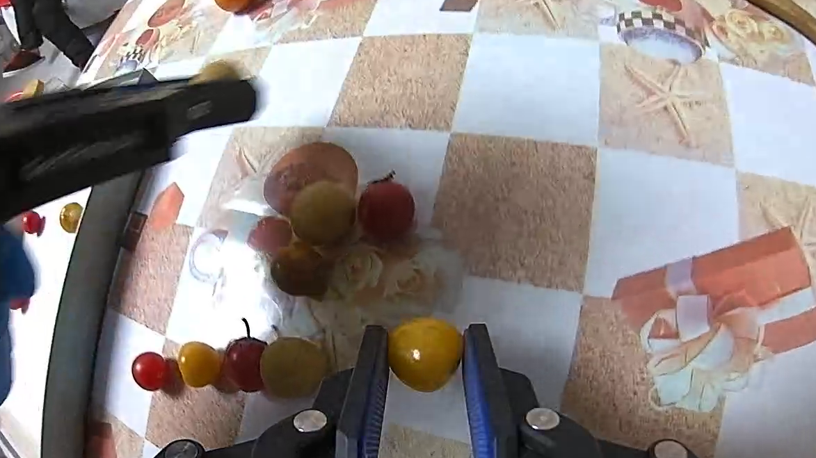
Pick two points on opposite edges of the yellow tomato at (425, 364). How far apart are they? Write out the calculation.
Actual size ≈ 2.2 cm
Opposite edges: (425, 317), (425, 392)
Apparent size = 392 - 317 = 75 px
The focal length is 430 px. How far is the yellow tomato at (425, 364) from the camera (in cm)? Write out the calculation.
Depth = focal length · actual size / apparent size = 430 · 2.2 / 75 = 12.6 cm
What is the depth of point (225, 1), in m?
0.260
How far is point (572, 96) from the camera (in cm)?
18.1
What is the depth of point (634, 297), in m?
0.147
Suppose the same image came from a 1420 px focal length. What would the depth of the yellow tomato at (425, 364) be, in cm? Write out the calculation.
Depth = focal length · actual size / apparent size = 1420 · 2.2 / 75 = 41.7 cm
